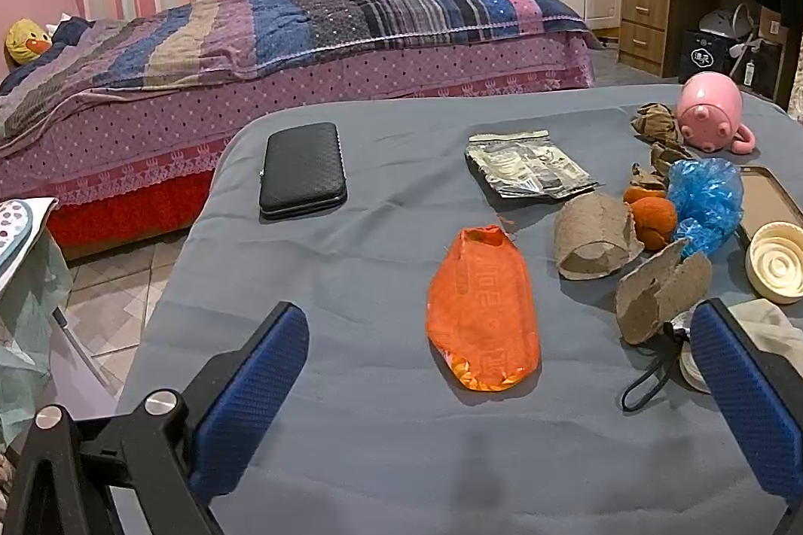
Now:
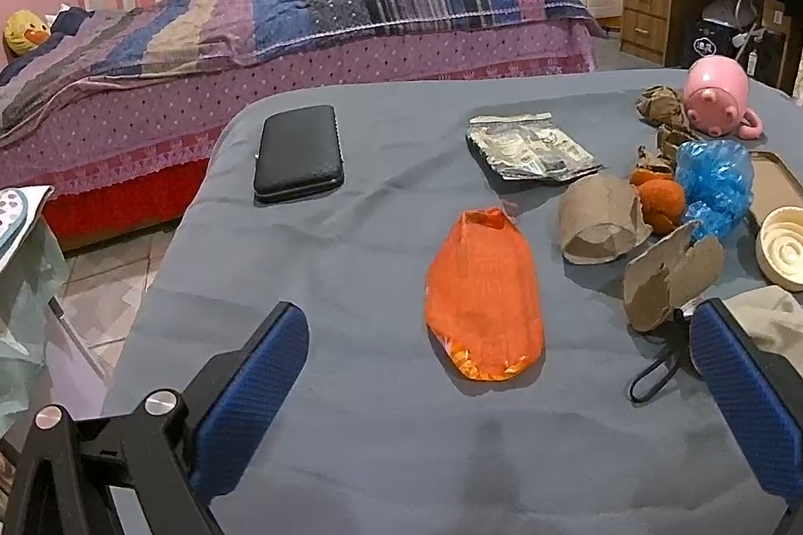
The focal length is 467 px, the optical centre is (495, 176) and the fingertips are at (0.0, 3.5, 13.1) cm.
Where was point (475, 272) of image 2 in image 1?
[475, 286]
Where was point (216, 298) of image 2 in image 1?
[222, 311]
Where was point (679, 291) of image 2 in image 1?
[668, 306]
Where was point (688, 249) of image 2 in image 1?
[678, 265]
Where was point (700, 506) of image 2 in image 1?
[691, 509]
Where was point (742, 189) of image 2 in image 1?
[732, 206]
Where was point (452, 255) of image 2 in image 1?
[452, 271]
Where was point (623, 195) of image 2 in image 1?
[616, 212]
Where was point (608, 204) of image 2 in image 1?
[602, 221]
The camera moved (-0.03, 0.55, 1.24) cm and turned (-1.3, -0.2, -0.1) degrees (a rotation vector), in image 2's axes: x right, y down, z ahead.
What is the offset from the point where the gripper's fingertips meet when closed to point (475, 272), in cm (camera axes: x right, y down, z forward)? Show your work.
Match in image 1: (475, 286)
Lens distortion: small
Corrected for the turn = (475, 286) rotated by (1.3, 0.2, 0.1) degrees = (477, 275)
Disparity in y = 275 - 272 = 3 px, too small to triangulate
Estimated depth: about 27.8 cm
Right of the camera = (x - centre x) * depth / focal length = (475 - 495) * 27.8 / 467 = -1.2 cm
Down from the camera = (y - centre y) * depth / focal length = (272 - 176) * 27.8 / 467 = 5.7 cm
From the fingertips = (right, down, depth) - fingertips = (-1.2, 5.7, 27.8) - (0.0, 3.5, 13.1) = (-1.2, 2.2, 14.7) cm
Between the fingers? no
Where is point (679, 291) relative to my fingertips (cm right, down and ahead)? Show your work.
Match in image 1: (668, 306)
Lens distortion: large, but it mostly cancels out here
Corrected for the turn = (668, 306) rotated by (1.3, 0.2, 0.1) degrees = (669, 295)
Disparity in x = 669 - 679 = -10 px
Pixels from centre = 669 - 495 = 174 px
Depth = (focal length * move right - pixels from centre * move ahead) / disparity = (467 * (-0.03) - 174 * 1.24) / (-10) = (-14.01 - 215.76) / (-10) = -229.77 / (-10) = 23.0 cm
Right of the camera: about 9.8 cm
Down from the camera: about 6.1 cm
From the fingertips = (right, down, depth) - fingertips = (9.8, 6.1, 23.0) - (0.0, 3.5, 13.1) = (9.8, 2.6, 9.9) cm
Between the fingers? no
